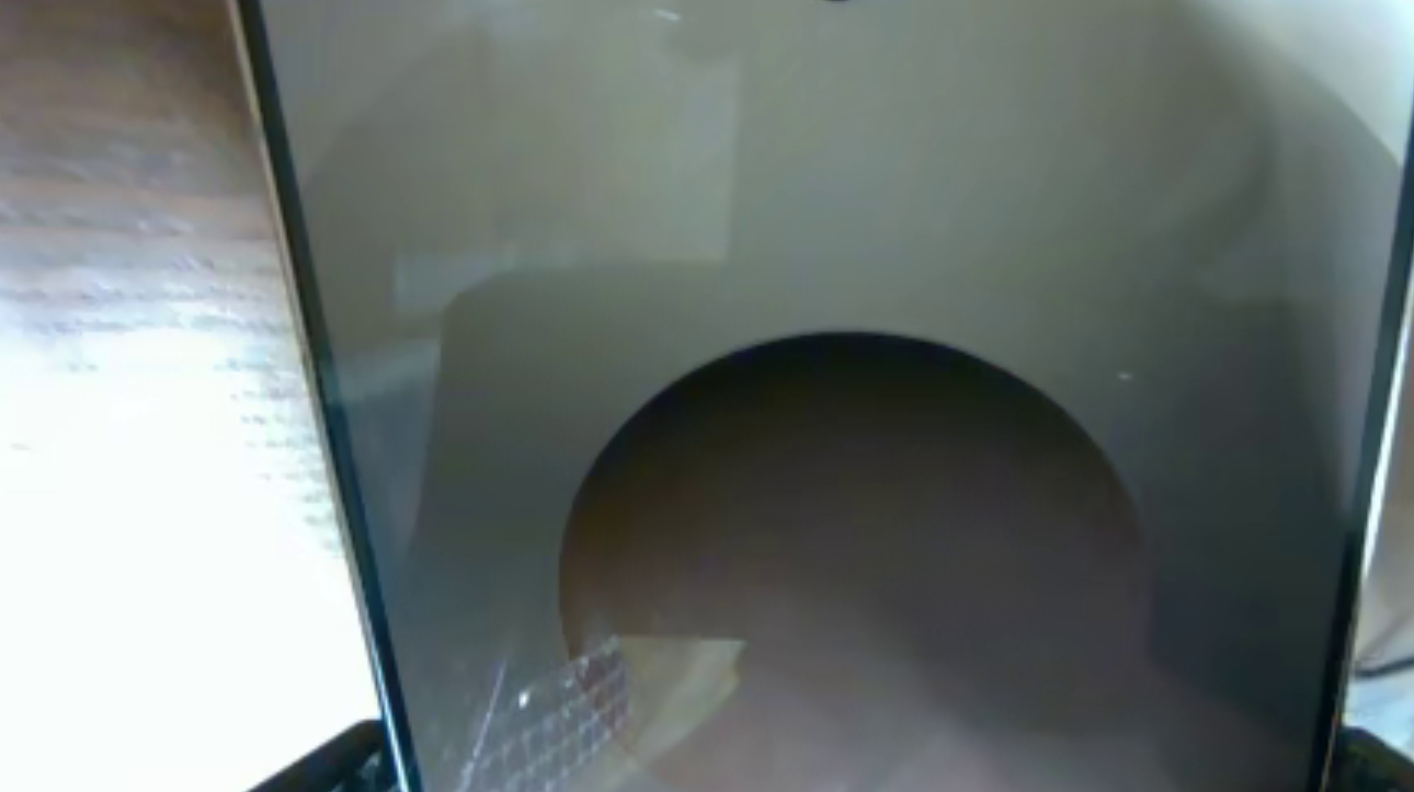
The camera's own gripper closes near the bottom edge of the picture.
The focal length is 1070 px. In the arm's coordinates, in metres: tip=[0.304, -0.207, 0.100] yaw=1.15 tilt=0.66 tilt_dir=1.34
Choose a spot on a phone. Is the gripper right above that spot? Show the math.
Phone: pixel (912, 162)
Spot straight below the gripper: (855, 789)
Offset right in the image ≈ -0.003 m
Offset up in the image ≈ 0.056 m
Image right, in the arm's axes = (cos(yaw), sin(yaw)) = (cos(1.15), sin(1.15)) = (0.408, 0.913)
Image up, in the arm's axes = (-sin(yaw), cos(yaw)) = (-0.913, 0.408)
Move = offset right · image right + offset up · image up = -0.003 · (0.408, 0.913) + 0.056 · (-0.913, 0.408) = (-0.052, 0.020) m
Goal = tip + move = (0.304, -0.207) + (-0.052, 0.020) = (0.252, -0.187) m
Distance to move = √((-0.052)² + 0.020²) = 0.056 m
Lined up (within 0.02 m)? 0.056 ≥ 0.02, so no
